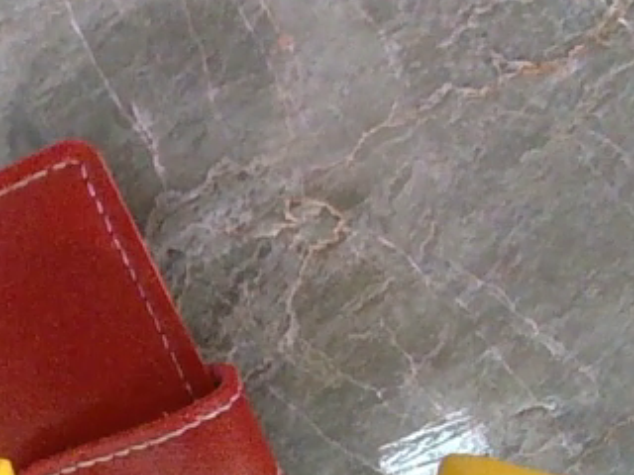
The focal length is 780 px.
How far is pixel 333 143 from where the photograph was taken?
0.128 m

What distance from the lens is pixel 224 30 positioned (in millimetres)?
121

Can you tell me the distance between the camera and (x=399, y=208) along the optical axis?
0.132 metres

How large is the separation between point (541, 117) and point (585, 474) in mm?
66

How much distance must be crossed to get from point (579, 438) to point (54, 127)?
10.7 cm

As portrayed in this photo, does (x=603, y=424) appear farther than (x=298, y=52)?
Yes

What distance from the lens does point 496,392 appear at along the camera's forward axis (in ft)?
0.466

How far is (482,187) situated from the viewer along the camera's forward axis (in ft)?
0.438

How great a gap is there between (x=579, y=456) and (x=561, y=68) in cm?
6.9

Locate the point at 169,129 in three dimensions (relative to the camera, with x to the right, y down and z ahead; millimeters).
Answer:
(-24, -17, 122)

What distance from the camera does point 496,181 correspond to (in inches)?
5.27

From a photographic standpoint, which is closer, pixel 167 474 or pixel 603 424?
pixel 167 474

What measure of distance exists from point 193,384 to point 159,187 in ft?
0.105

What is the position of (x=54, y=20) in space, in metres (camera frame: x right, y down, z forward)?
(-0.041, -0.034, 0.116)

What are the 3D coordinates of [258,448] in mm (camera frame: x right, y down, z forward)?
(-9, 33, 122)

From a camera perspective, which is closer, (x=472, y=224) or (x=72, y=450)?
(x=72, y=450)

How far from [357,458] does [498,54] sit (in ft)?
0.240

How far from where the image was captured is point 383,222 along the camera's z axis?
0.132 m

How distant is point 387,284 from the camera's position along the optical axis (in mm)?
134

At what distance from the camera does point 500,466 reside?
90mm

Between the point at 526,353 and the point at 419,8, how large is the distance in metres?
0.062
